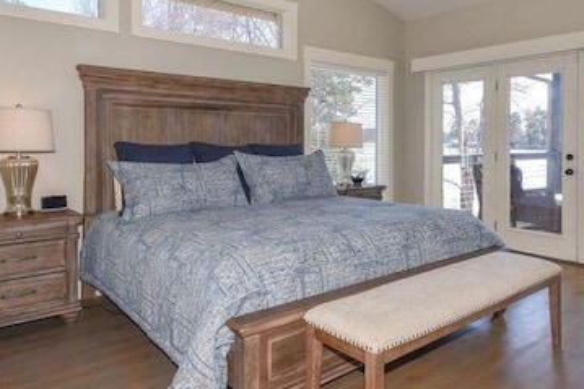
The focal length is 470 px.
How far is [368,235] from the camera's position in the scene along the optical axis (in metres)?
2.57

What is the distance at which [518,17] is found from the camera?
469 centimetres

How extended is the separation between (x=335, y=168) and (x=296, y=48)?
4.61ft

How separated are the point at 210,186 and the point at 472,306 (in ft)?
6.40

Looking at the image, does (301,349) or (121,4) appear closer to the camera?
(301,349)

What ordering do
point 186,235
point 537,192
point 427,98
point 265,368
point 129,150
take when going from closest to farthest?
point 265,368, point 186,235, point 129,150, point 537,192, point 427,98

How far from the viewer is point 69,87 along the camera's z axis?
3577 millimetres

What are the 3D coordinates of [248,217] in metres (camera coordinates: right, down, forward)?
(-0.26, 0.13, 2.98)

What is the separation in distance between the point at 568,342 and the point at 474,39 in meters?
3.50

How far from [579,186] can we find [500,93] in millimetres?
1259

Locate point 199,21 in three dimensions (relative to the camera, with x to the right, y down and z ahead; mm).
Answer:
(-825, -1566, 4251)

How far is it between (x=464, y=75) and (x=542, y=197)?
5.29 feet

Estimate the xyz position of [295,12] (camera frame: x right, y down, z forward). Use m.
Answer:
(0.04, -1.87, 4.73)

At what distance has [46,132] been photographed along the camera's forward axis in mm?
3159

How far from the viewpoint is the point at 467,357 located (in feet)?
8.75

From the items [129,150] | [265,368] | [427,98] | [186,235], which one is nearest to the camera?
[265,368]

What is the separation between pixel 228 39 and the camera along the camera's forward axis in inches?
172

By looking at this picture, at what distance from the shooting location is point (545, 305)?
3.45 meters

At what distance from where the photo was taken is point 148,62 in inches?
154

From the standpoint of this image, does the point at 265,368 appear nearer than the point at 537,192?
Yes

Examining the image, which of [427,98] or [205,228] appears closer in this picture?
[205,228]

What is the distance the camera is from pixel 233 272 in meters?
2.04

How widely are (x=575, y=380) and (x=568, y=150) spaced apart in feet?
9.21
